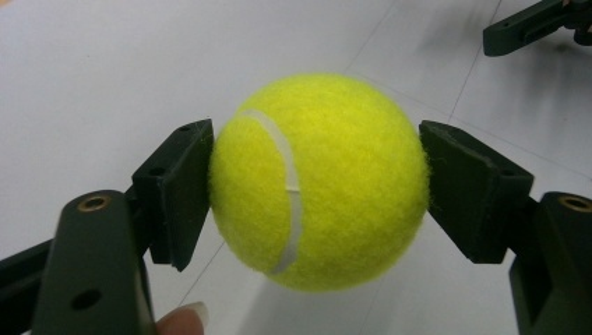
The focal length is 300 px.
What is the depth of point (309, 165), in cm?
8.1
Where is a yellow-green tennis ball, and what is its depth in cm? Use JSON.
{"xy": [319, 168], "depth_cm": 8.0}
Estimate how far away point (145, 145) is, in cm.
21.2
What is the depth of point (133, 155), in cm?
20.7
